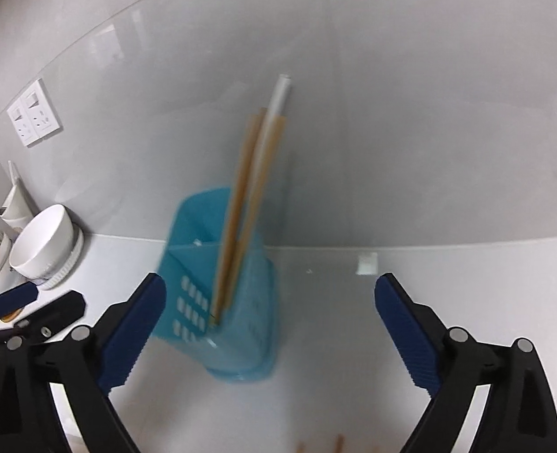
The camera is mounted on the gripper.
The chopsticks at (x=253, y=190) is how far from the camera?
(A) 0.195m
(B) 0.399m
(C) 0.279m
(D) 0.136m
(A)

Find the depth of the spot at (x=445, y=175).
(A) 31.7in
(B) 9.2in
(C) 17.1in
(B)

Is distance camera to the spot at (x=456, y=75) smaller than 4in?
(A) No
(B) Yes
(A)

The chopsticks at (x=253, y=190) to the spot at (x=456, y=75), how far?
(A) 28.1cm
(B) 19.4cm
(B)

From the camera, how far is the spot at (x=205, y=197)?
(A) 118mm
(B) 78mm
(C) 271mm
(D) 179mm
(C)

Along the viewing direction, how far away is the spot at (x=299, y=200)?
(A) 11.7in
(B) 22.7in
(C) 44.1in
(A)

